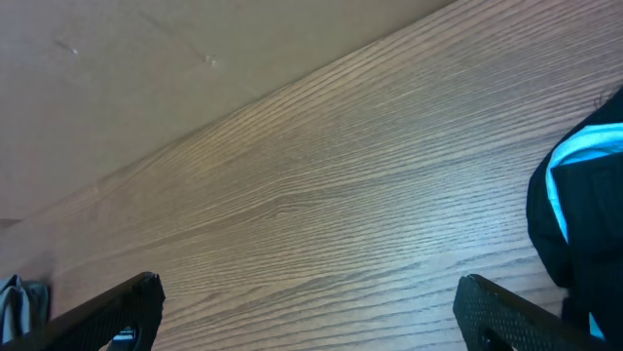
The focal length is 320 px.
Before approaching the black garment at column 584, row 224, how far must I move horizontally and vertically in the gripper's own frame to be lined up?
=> right: 19.1 centimetres, then down: 5.1 centimetres
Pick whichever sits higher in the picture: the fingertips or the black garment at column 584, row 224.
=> the black garment at column 584, row 224
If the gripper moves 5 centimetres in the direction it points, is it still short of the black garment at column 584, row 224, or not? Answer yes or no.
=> yes
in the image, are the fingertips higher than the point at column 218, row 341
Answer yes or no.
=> yes
